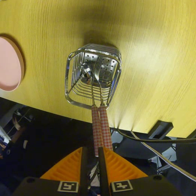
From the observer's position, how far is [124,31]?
201 millimetres

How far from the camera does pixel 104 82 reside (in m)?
0.266

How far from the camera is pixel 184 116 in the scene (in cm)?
30.6

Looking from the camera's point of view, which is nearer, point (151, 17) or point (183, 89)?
point (151, 17)

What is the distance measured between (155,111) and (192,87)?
129 mm

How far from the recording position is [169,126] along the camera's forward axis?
0.328 metres

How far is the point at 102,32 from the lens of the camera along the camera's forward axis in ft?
0.694

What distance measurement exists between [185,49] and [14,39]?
1.374ft

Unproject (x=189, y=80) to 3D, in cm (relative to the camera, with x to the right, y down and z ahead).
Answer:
(21.9, -5.0, 23.2)

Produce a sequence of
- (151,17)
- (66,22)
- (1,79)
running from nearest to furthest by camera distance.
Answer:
(151,17)
(66,22)
(1,79)

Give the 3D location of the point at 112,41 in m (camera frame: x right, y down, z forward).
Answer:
(0.029, -0.129, 0.220)

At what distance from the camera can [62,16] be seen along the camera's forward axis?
0.198m

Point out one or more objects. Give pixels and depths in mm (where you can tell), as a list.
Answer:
- wire cutlery holder (92,76)
- pink plate (3,63): 297 mm

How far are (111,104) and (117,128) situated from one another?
4.61 inches

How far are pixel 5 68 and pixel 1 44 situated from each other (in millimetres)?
98

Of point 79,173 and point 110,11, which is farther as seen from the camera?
point 110,11

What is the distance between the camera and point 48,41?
0.791 feet

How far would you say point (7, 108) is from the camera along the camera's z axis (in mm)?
1030
